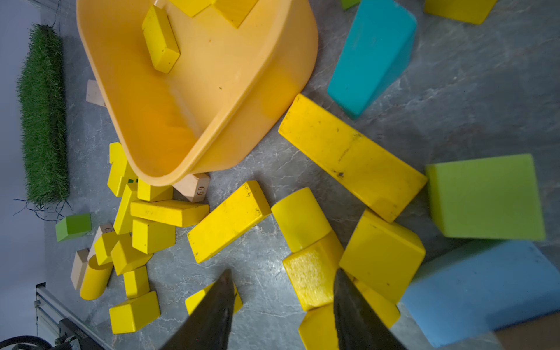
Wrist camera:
Given the surface at (163, 133) and the surface at (452, 100), the farther one from the lens is the surface at (163, 133).
Straight-line distance, the surface at (306, 129) to the surface at (300, 120): 0.007 m.
The surface at (481, 184) has a depth from the camera of 0.079 m.
The surface at (481, 184) lies at a distance from the surface at (452, 100) of about 0.050 m.
The distance from the camera to the surface at (300, 120) is 0.132 m.
